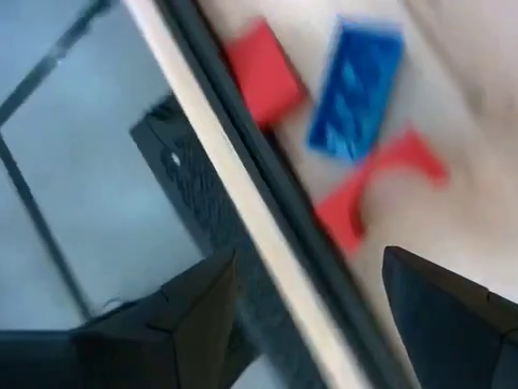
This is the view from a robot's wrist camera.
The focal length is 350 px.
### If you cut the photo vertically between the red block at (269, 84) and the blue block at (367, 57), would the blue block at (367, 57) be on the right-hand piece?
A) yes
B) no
A) yes

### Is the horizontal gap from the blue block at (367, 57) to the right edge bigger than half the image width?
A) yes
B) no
B) no

